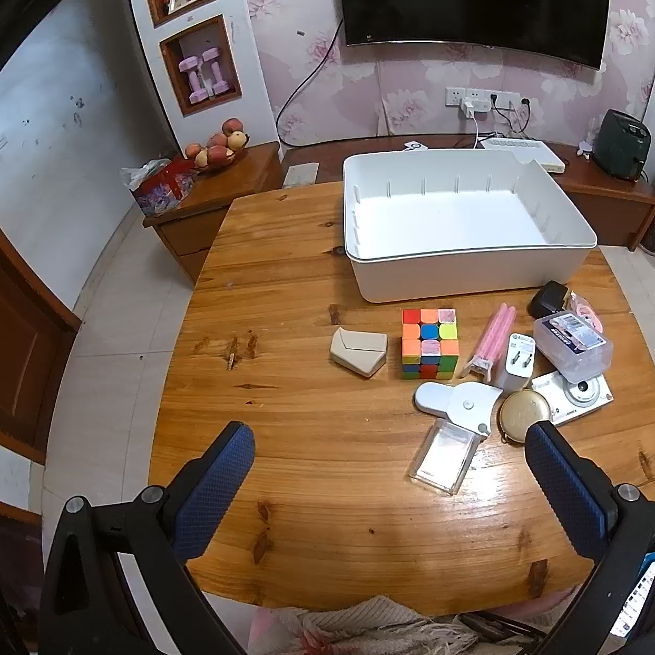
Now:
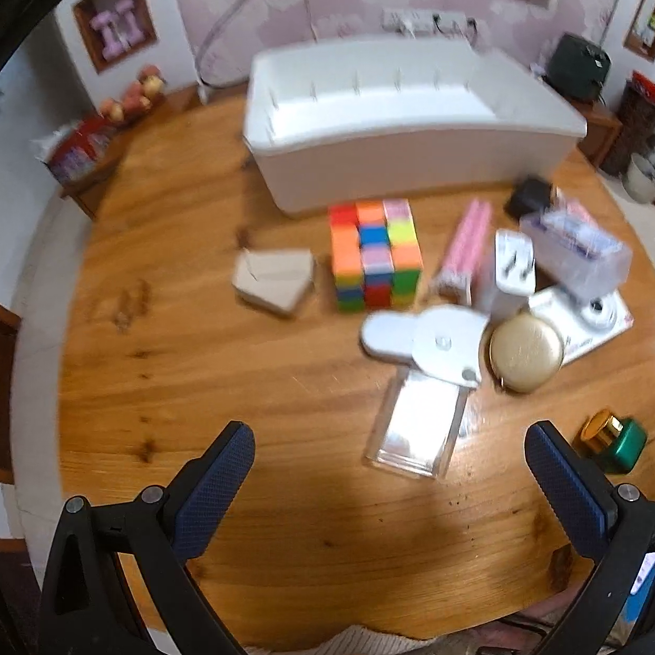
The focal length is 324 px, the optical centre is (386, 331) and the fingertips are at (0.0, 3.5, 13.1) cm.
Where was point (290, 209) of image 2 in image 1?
[371, 299]
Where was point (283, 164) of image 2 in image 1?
[370, 269]
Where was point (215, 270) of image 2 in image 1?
[312, 336]
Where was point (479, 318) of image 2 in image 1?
[495, 390]
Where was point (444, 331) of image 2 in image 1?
[469, 398]
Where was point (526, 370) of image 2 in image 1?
[522, 429]
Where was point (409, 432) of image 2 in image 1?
[437, 462]
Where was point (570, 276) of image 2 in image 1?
[563, 365]
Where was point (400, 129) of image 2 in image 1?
[454, 251]
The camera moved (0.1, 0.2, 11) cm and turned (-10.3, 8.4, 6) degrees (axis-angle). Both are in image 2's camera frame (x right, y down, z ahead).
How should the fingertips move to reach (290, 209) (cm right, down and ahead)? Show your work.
Same point in image 1: (371, 299)
Lens distortion: too large to triangulate
Depth ≈ 25.1 cm
Right of the camera ≈ -8.1 cm
Down from the camera ≈ -10.2 cm
From the fingertips = (right, down, depth) − fingertips = (-8.1, -10.2, 25.1) − (0.0, 3.5, 13.1) = (-8.1, -13.7, 12.0) cm
Would the fingertips close on that exact spot? no
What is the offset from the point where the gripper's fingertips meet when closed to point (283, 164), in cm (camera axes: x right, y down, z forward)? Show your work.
Same point in image 1: (370, 269)
Lens distortion: too large to triangulate
Depth ≈ 20.1 cm
Right of the camera ≈ -7.4 cm
Down from the camera ≈ -11.9 cm
From the fingertips = (right, down, depth) − fingertips = (-7.4, -11.9, 20.1) − (0.0, 3.5, 13.1) = (-7.4, -15.4, 7.0) cm
Would the fingertips close on that exact spot? no
